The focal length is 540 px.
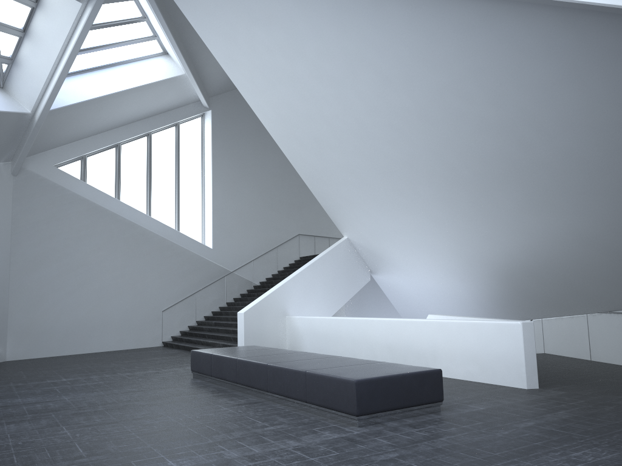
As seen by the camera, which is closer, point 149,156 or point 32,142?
point 32,142

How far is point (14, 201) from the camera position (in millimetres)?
16477

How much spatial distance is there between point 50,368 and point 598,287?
13018mm

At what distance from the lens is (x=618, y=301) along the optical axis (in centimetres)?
1114

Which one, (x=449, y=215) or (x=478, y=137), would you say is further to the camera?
(x=449, y=215)

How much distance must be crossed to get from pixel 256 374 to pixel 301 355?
1138 millimetres

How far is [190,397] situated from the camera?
891 centimetres

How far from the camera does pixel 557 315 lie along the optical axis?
13.4 m

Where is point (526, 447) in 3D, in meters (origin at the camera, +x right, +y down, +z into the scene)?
(2.20, 2.19, 5.49)

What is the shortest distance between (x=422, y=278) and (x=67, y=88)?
1260 centimetres

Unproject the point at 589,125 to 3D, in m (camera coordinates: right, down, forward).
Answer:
(4.10, -1.59, 7.93)

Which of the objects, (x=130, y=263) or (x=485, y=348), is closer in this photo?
(x=485, y=348)

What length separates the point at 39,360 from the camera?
15874mm

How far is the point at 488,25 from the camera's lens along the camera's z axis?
25.2 feet

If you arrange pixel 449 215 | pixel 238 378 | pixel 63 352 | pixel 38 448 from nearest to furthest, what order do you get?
1. pixel 38 448
2. pixel 238 378
3. pixel 449 215
4. pixel 63 352

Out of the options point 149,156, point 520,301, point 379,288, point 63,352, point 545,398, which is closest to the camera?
point 545,398

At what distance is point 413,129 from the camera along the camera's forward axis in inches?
434

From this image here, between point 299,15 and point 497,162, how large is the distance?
4.74 m

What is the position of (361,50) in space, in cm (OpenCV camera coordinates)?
(94, -341, 1007)

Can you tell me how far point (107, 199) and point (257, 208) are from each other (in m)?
7.10

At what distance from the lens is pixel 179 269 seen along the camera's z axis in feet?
67.7

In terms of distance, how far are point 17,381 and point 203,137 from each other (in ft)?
44.6

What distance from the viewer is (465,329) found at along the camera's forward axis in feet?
32.7
